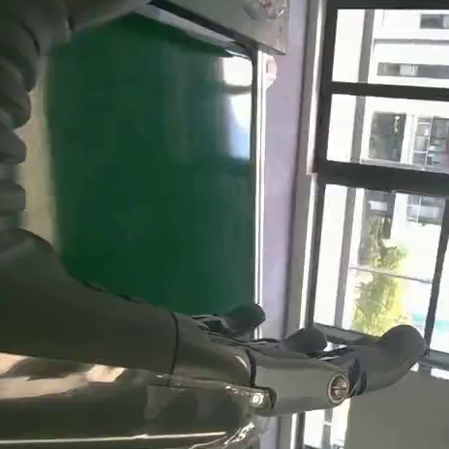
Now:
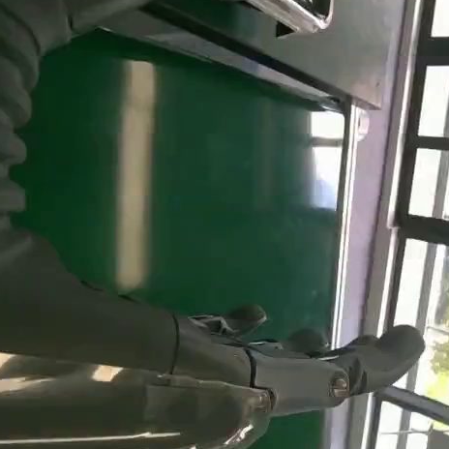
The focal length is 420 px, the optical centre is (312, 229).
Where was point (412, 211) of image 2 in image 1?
[330, 157]
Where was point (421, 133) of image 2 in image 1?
[335, 78]
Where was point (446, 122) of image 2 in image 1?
[360, 67]
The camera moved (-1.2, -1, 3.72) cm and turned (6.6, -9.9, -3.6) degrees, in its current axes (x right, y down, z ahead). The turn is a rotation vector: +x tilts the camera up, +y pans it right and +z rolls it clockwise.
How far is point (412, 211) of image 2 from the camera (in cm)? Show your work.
In image 1: (330, 157)
Lens distortion: small
With the camera's turn undone = (330, 157) rotated by (-6.6, 9.9, 3.6) degrees = (406, 209)
Parallax in x = 406 - 412 = -6 px, too small to triangulate
Estimated depth ≈ 297.9 cm
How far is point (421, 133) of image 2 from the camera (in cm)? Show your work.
In image 1: (335, 78)
Lens distortion: small
With the camera's turn undone = (335, 78) rotated by (-6.6, 9.9, 3.6) degrees = (415, 132)
Parallax in x = 415 - 421 = -6 px, too small to triangulate
Estimated depth ≈ 292.0 cm
